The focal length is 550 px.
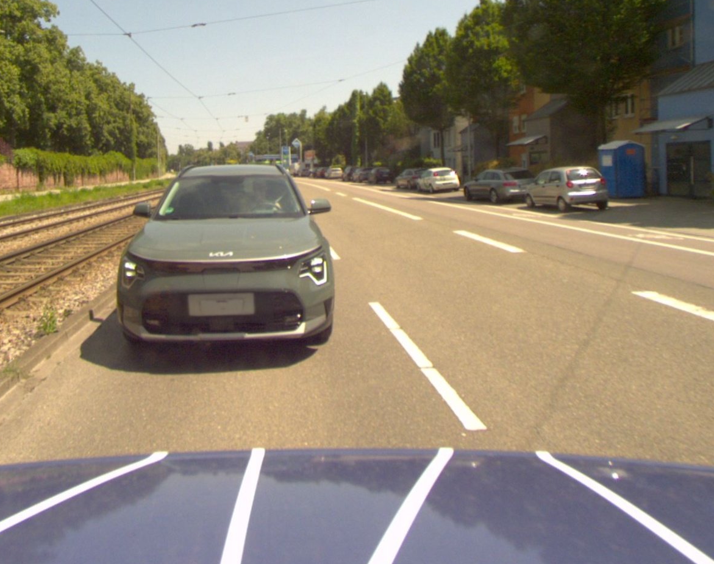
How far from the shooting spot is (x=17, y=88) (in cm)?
3073

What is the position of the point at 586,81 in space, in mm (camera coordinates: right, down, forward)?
(9632, -8713, 24771)

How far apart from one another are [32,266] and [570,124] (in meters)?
29.0

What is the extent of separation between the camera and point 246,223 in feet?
19.7

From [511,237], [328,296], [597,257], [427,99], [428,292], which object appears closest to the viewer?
[328,296]

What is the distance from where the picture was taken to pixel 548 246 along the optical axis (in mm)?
11506

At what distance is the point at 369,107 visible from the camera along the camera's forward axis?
64.9m

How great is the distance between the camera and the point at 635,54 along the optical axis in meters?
24.2

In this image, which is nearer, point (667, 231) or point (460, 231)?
point (460, 231)

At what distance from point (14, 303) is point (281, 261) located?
4.14m

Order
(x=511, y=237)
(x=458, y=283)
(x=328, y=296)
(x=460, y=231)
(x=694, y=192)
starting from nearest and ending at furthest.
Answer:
(x=328, y=296) → (x=458, y=283) → (x=511, y=237) → (x=460, y=231) → (x=694, y=192)

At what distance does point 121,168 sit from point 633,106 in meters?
51.9

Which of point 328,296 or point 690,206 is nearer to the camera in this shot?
point 328,296

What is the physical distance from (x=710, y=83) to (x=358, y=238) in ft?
52.3

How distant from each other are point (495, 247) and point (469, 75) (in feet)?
89.9

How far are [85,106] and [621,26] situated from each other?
150 ft

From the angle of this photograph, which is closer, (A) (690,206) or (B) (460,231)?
(B) (460,231)

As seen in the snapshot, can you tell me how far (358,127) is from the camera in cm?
7327

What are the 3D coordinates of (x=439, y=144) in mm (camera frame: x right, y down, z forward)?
(7893, -13901, 56497)

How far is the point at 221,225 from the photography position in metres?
7.07

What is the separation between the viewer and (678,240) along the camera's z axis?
1380 centimetres

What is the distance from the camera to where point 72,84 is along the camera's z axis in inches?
1598

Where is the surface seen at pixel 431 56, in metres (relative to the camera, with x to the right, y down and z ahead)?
(5.91, -18.32, 44.42)
